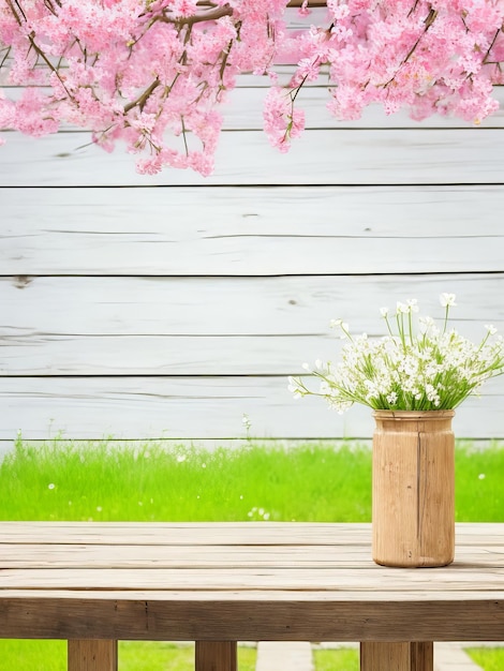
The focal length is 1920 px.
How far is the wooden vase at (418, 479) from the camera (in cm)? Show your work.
Edges: (413, 411), (413, 567)
Physical span ≈ 20.9 cm
Span in pixels = 567 − 411 = 156 px
Distance from the camera = focal length × physical span ÷ span in pixels = 1920 × 20.9 ÷ 156 = 257.2 cm
